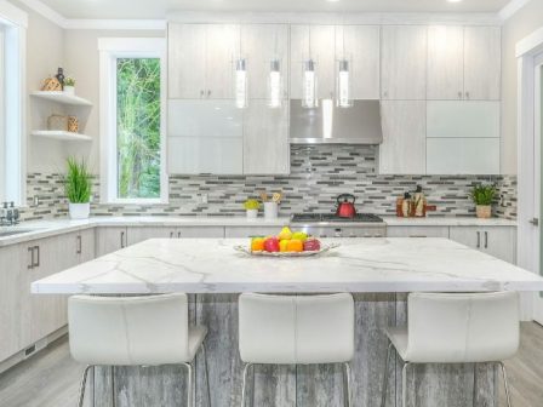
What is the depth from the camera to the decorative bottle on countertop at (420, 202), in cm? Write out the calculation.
Edge pixels: (419, 184), (419, 217)
Real size parallel to the image plane ≈ 33.7 cm
Apparent size = 217 − 184 = 33 px
Focal length ≈ 490 px
Distance from the camera = focal length × real size / apparent size = 490 × 33.7 / 33 = 500.4 cm
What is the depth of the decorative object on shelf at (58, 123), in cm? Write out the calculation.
Edge pixels: (46, 122), (68, 122)
Real size parallel to the image plane ≈ 20.8 cm
Apparent size = 68 − 46 = 22 px
Distance from the camera = focal length × real size / apparent size = 490 × 20.8 / 22 = 463.3 cm
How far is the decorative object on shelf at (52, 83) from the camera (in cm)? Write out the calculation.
Edge pixels: (40, 88), (62, 88)
Real size parallel to the image plane ≈ 20.4 cm
Apparent size = 62 − 40 = 22 px
Distance from the camera = focal length × real size / apparent size = 490 × 20.4 / 22 = 454.4 cm
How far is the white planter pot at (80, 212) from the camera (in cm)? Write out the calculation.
Edge pixels: (68, 211), (90, 211)
Real size parallel to the image plane ≈ 20.4 cm
Apparent size = 90 − 68 = 22 px
Distance from the camera = focal length × real size / apparent size = 490 × 20.4 / 22 = 454.4 cm
